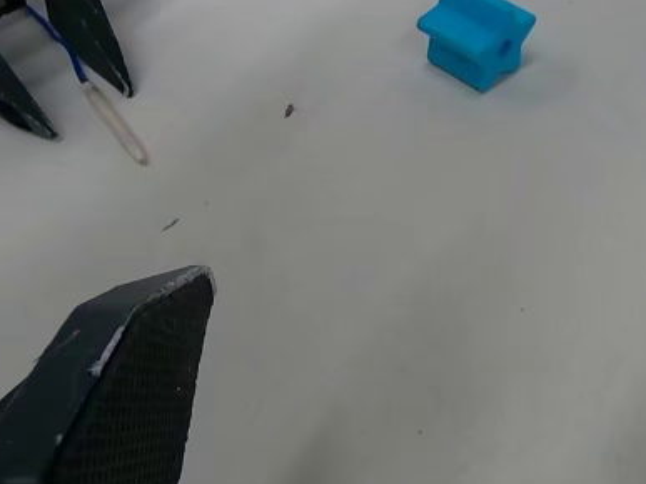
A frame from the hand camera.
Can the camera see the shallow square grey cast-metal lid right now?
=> No.
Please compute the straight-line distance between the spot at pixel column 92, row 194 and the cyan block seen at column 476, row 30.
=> 14.5 centimetres or so.
